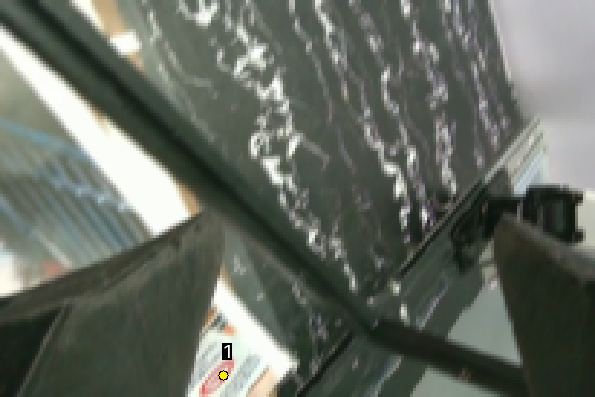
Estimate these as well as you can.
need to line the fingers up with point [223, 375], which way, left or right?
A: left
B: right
A: left
